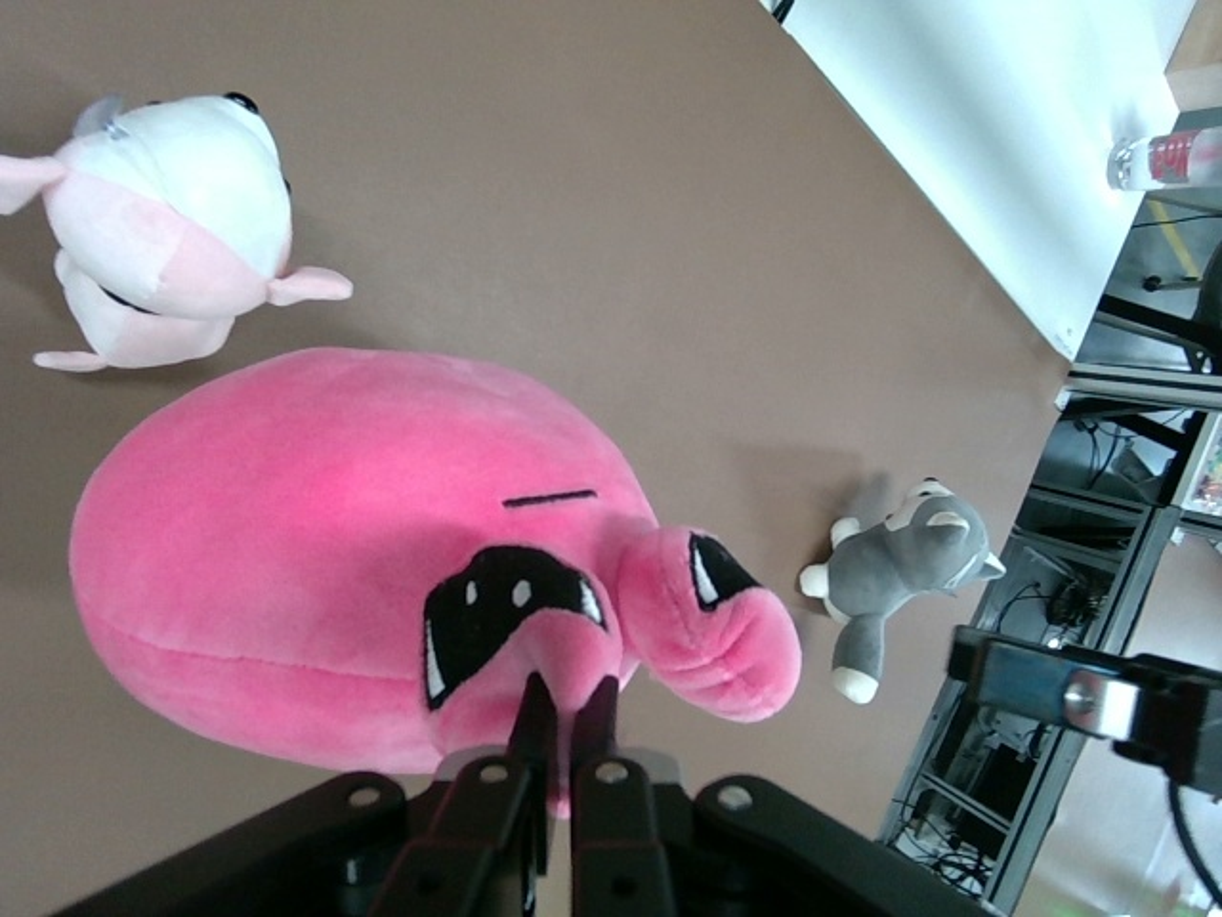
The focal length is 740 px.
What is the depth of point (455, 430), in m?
0.20
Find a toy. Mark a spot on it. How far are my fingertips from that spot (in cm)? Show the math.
Where the fingertips would meet: pixel (570, 746), depth ≈ 16.4 cm
Toy: pixel (325, 516), depth ≈ 18.5 cm
Ahead = object depth - fingertip depth = 18.5 - 16.4 = 2.1 cm
Right of the fingertips ≈ -6.3 cm
Down from the fingertips ≈ -5.0 cm
Total distance = √(ahead² + right² + down²) = √(2.1² + (-6.3)² + (-5.0)²) = 8.3 cm
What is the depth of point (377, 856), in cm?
10.8
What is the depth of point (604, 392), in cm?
67.6
